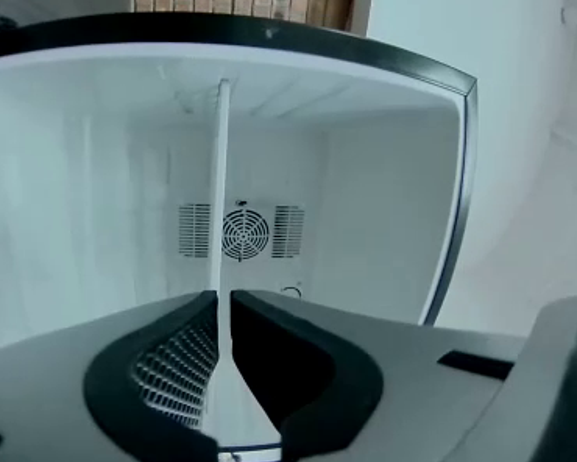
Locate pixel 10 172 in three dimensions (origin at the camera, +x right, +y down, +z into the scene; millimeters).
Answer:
(-241, -38, 110)

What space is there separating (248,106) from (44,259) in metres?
0.30

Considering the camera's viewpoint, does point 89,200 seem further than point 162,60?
Yes

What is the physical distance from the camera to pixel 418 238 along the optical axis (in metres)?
0.23

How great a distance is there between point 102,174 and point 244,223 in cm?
22.5

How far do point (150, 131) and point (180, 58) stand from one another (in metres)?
0.21

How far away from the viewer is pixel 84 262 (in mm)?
276

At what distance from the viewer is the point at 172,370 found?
7.4 cm

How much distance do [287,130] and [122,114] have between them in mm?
238

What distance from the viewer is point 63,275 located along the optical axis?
0.729 feet

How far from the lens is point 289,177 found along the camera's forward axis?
351 mm

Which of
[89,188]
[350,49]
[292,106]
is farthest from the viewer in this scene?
[89,188]

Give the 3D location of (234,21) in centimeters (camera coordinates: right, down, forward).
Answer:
(-2.3, -11.7, 9.7)

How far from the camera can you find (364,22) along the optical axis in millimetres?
501

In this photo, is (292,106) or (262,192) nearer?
(292,106)

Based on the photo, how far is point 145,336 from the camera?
2.62 inches

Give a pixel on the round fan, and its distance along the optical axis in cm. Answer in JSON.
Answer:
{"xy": [245, 234], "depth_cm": 35.6}

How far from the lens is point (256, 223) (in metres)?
0.36
